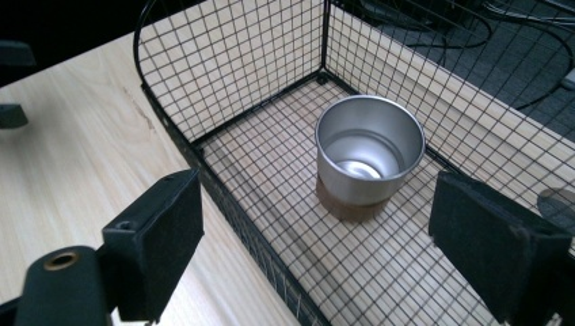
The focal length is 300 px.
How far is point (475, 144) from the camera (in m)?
0.309
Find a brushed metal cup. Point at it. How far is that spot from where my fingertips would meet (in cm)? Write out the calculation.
Where the fingertips would meet: at (310, 185), depth ≈ 11.2 cm
Brushed metal cup: at (370, 139), depth ≈ 26.5 cm
Ahead = object depth − fingertip depth = 26.5 − 11.2 = 15.3 cm
Right of the fingertips ≈ 6.7 cm
Down from the fingertips ≈ -3.0 cm
Distance = √(ahead² + right² + down²) = √(15.3² + 6.7² + (-3.0)²) = 17.0 cm
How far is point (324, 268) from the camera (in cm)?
25.0
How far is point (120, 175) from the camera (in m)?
0.309
